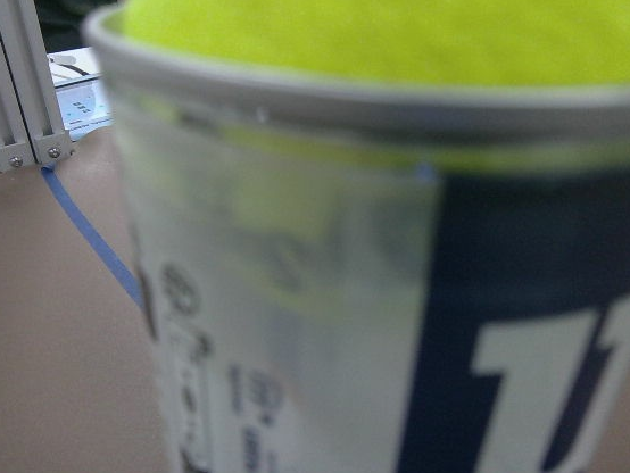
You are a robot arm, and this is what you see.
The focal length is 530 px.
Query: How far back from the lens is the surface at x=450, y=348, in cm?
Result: Approximately 13.1 cm.
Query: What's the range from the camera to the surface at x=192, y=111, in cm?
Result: Approximately 15.8 cm.
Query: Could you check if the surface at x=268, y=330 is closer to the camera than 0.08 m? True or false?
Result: False.
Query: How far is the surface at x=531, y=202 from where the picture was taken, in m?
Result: Approximately 0.141 m.
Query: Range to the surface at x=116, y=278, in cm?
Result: Approximately 35.2 cm.
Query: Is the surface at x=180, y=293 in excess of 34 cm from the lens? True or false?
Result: False.
